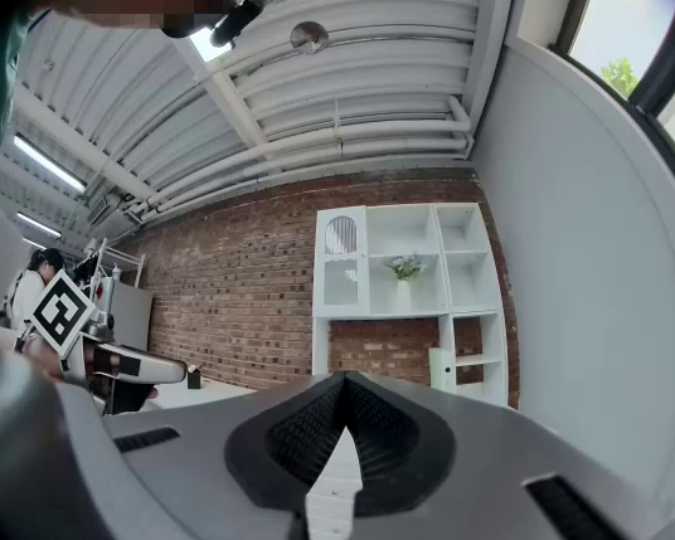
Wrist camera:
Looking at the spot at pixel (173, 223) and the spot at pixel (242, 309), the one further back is the spot at pixel (173, 223).
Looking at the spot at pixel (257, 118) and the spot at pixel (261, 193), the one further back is the spot at pixel (261, 193).
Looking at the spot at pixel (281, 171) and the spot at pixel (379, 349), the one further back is the spot at pixel (281, 171).
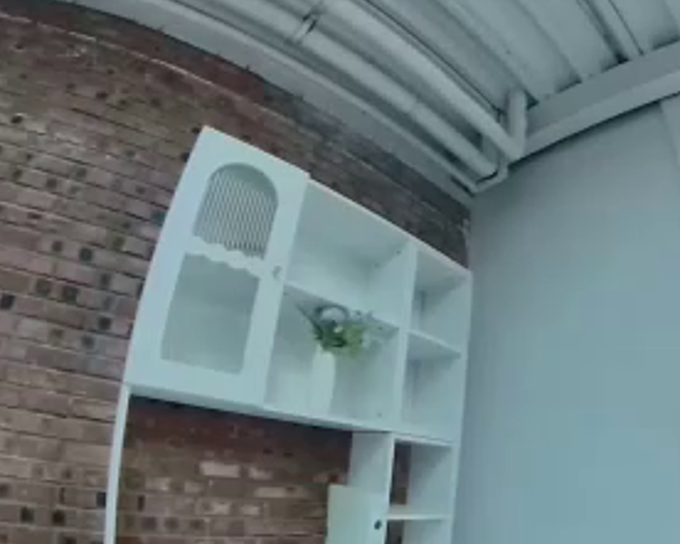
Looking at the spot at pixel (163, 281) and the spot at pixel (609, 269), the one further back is the spot at pixel (609, 269).
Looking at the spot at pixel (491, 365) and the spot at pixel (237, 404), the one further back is the spot at pixel (491, 365).
